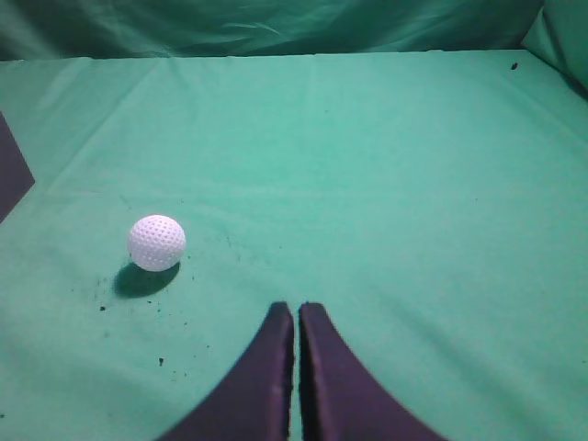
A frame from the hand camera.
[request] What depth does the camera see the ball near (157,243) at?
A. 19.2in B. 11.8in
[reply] B
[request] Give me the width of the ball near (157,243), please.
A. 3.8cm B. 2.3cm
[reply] A
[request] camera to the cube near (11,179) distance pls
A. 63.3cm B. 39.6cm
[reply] B
